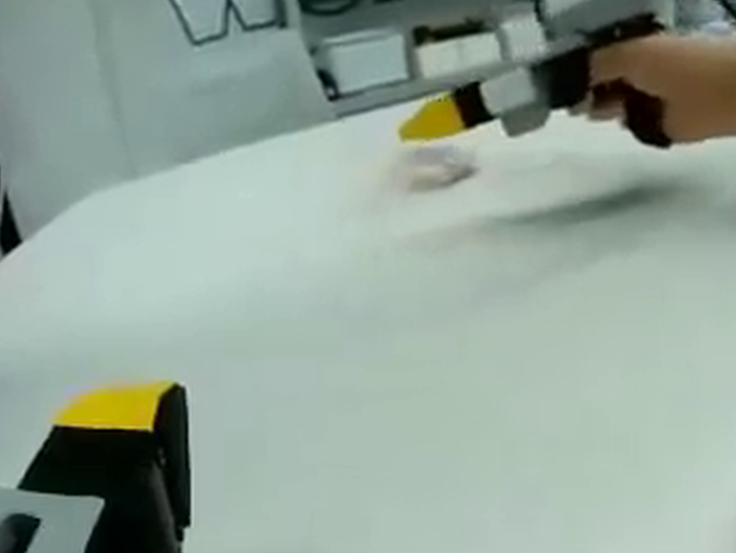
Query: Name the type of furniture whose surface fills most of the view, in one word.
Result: Table
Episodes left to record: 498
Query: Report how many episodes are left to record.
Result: 498 episodes
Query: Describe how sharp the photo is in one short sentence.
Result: The photo is blurry, with soft edges and little fine detail.
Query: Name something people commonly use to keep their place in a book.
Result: A bookmark
Query: If I'm looking through this camera, how far away is pixel [296, 348]?
Result: 11.5 in
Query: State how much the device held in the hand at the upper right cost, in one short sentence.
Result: I can't tell from the photo what it cost.
Query: distance pixel [224, 182] and the broad white table at [486, 360]
Result: 26.2 in
